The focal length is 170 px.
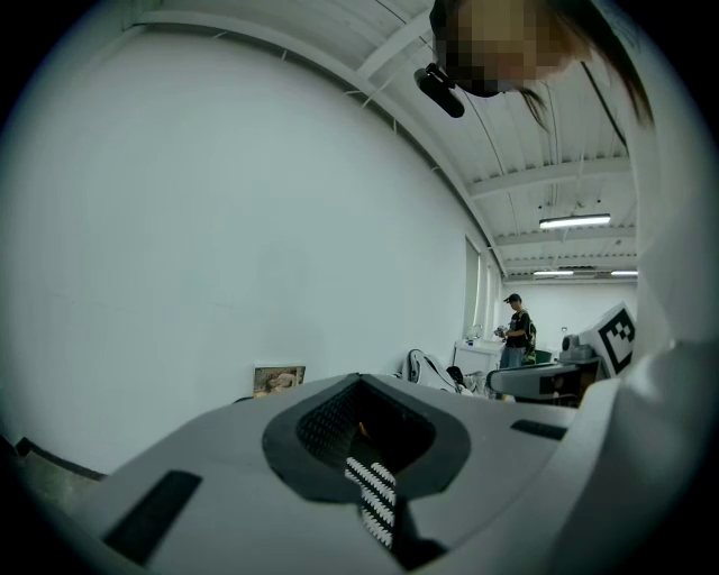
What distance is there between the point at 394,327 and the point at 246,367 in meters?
0.881

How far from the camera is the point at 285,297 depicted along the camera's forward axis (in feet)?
2.249

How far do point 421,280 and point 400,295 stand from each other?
0.319 metres

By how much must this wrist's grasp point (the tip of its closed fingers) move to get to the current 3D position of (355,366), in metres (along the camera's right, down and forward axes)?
(-0.026, 0.381, 0.788)

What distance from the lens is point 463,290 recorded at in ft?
6.540

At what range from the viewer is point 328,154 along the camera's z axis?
2.714ft

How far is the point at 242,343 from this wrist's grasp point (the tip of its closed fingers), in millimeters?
663

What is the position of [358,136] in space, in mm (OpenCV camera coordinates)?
(1, -1104, 978)

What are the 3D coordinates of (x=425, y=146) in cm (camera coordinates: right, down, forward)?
(66.2, -142.6, 133.2)

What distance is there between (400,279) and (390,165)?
92.1 centimetres

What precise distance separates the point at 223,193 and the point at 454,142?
2140 millimetres

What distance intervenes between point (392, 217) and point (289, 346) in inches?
41.00

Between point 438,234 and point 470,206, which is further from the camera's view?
point 470,206

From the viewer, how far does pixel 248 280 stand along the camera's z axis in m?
0.593

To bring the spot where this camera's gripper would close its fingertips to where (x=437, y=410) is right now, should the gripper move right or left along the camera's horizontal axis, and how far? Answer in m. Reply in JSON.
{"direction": "right", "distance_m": 0.022}

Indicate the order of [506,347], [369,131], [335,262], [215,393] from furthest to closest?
1. [506,347]
2. [369,131]
3. [335,262]
4. [215,393]

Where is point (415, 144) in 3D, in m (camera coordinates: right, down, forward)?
(0.608, -1.570, 1.454)

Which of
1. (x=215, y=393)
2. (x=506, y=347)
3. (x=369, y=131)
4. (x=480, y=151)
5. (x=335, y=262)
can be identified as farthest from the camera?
(x=506, y=347)

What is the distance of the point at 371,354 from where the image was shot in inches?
38.22

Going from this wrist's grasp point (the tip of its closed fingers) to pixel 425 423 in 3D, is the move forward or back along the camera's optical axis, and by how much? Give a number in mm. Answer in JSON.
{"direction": "back", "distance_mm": 60}

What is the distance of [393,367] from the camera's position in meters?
1.097

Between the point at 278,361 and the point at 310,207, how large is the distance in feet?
2.370

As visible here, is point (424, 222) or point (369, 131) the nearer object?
point (369, 131)

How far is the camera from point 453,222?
1.911 metres

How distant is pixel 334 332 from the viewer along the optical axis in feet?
2.706

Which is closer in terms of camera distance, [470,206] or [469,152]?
[469,152]

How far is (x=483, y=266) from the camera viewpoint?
2967mm
